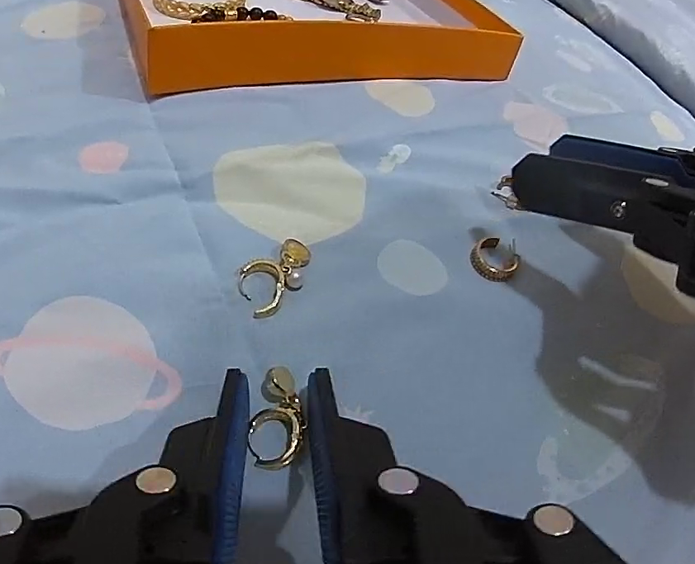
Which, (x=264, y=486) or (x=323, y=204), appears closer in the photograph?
(x=264, y=486)

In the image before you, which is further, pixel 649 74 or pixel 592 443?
pixel 649 74

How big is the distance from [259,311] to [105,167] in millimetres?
81

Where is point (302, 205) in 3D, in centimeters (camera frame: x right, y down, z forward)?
(-1.5, -2.7, 17.4)

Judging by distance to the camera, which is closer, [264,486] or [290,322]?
[264,486]

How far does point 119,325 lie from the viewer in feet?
0.427

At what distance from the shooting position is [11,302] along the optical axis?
0.405 feet

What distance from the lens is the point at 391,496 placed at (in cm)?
7.8

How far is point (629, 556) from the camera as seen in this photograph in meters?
0.121

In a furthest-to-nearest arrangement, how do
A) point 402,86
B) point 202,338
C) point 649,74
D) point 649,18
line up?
point 649,18 > point 649,74 > point 402,86 > point 202,338

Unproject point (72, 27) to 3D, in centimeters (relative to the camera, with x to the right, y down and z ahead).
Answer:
(-14.4, -13.7, 21.9)

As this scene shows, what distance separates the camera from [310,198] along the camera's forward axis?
177mm

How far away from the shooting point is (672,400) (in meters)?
0.161

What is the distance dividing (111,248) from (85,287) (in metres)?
0.017

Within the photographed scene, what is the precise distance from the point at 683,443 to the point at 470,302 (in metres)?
0.100

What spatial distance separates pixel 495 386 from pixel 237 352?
0.077m

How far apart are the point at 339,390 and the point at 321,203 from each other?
70 mm

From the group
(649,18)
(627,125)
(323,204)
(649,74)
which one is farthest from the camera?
(649,18)

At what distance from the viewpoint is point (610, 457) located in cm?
14.1

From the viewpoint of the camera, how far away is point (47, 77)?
18.8cm

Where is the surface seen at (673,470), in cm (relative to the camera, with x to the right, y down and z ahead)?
(11.6, 6.6, 14.3)

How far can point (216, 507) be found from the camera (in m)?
0.075

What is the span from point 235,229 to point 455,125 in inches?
4.93
